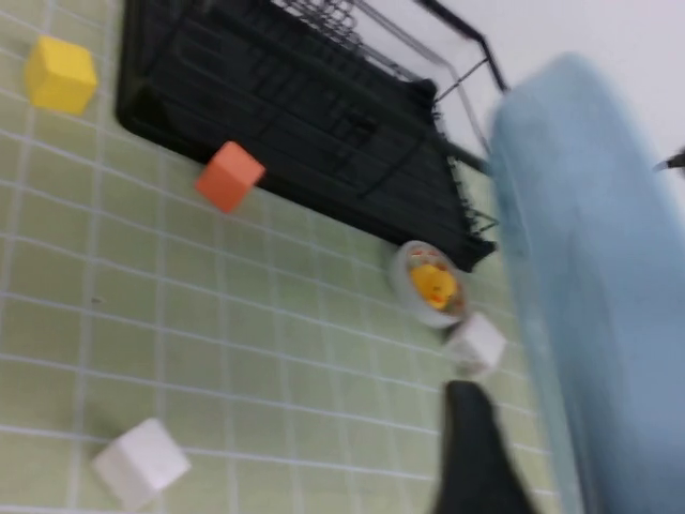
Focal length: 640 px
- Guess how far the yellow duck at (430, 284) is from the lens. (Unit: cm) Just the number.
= 61.7
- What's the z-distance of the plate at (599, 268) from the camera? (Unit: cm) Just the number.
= 13.0
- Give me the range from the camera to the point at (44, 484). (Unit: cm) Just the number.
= 33.5
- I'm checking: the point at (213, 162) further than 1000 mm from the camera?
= Nope.
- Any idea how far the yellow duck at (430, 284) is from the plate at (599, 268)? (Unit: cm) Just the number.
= 48.8
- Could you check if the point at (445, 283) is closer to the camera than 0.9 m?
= Yep.
